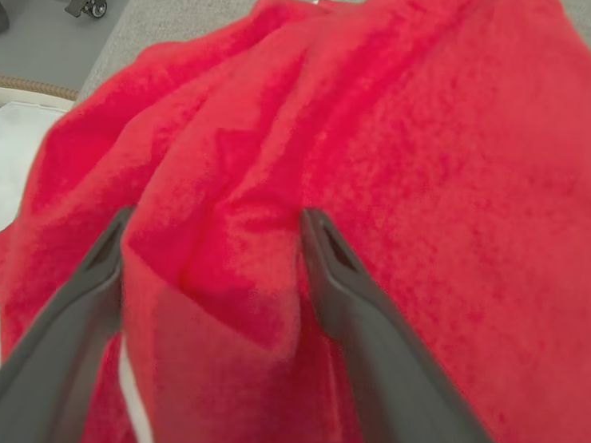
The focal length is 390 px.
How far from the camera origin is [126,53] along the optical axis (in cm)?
20.0

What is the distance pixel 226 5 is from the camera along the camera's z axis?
0.715 ft

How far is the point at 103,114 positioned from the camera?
0.129m

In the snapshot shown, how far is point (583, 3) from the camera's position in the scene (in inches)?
8.76

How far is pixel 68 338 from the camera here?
0.207 feet

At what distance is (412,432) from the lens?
6.4 cm

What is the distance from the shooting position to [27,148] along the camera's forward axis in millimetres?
412

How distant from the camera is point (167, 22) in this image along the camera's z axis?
8.41 inches

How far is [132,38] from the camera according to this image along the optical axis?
0.677 feet
